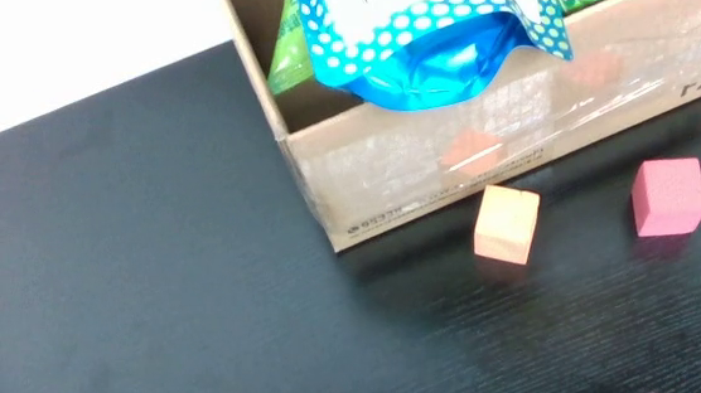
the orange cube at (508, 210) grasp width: 1.5 inches
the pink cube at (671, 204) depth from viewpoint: 19.4 inches
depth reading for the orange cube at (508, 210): 19.8 inches
